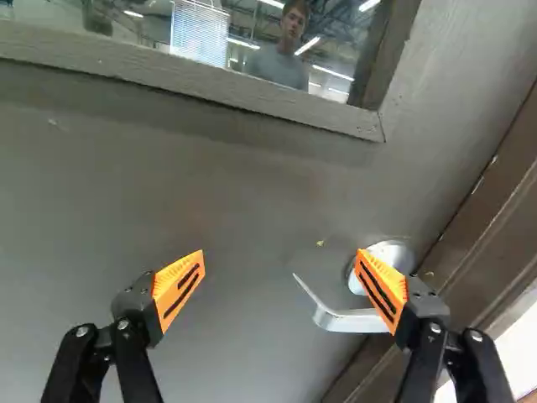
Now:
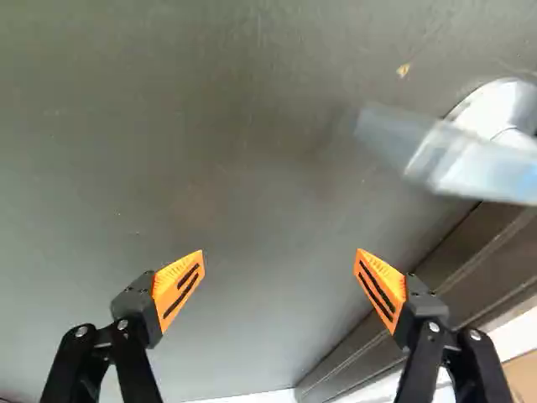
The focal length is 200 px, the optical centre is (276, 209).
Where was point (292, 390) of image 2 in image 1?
out of view
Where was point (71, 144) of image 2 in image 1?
[114, 282]
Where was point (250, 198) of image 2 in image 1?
[228, 307]
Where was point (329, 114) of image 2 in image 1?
[279, 263]
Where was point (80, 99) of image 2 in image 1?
[128, 261]
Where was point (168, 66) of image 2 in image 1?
[185, 247]
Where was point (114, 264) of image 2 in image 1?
hidden
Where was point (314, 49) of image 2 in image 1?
[268, 238]
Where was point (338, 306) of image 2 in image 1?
[301, 381]
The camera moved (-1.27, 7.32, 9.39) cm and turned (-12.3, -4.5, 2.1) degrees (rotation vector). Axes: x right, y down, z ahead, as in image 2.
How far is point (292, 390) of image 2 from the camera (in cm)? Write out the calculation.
In image 1: out of view, so can't triangulate
Estimated depth ≈ 68.6 cm
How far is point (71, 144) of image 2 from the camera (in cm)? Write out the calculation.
In image 1: (114, 282)
Lens distortion: too large to triangulate
Estimated depth ≈ 12.1 cm
